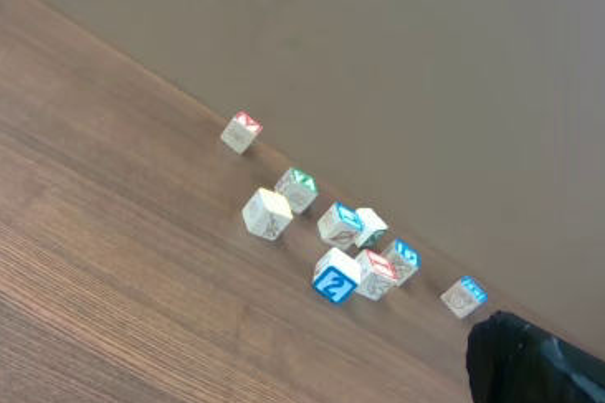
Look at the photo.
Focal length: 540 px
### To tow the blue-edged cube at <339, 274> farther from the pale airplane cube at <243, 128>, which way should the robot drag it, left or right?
right

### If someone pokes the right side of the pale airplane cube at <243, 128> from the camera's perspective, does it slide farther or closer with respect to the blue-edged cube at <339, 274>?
farther

